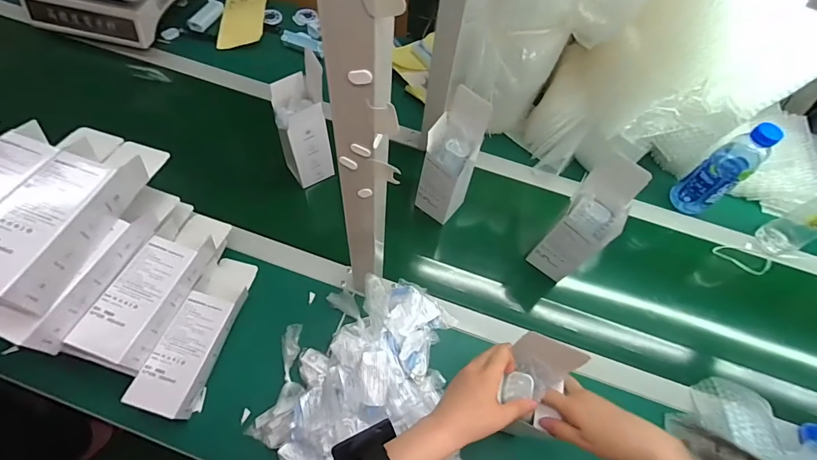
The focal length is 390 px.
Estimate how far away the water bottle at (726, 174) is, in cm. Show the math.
Opposite edges: (674, 208), (778, 127)
Real size: about 24.6 cm
Apparent size = sqrt((778 - 674)^2 + (208 - 127)^2) = 132 px
Depth = focal length * real size / apparent size = 390 * 24.6 / 132 = 72.7 cm
